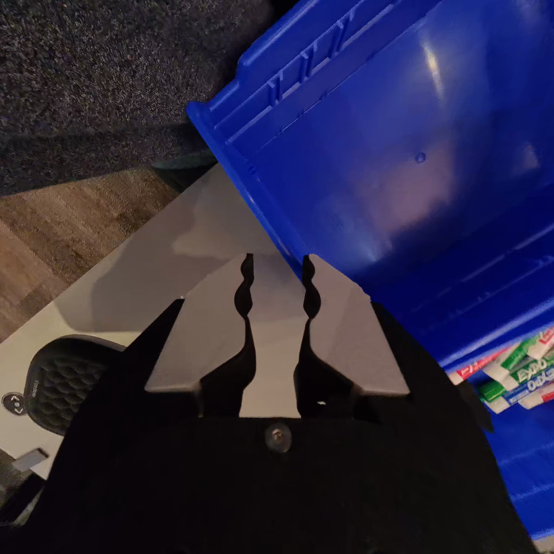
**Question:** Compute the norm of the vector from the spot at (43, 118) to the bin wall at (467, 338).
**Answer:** Taking depth into account, the spot at (43, 118) and the bin wall at (467, 338) are 24.4 cm apart.

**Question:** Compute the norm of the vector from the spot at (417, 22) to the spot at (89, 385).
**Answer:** Taking depth into account, the spot at (417, 22) and the spot at (89, 385) are 46.0 cm apart.

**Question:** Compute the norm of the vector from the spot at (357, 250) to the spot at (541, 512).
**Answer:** Taking depth into account, the spot at (357, 250) and the spot at (541, 512) are 29.0 cm apart.

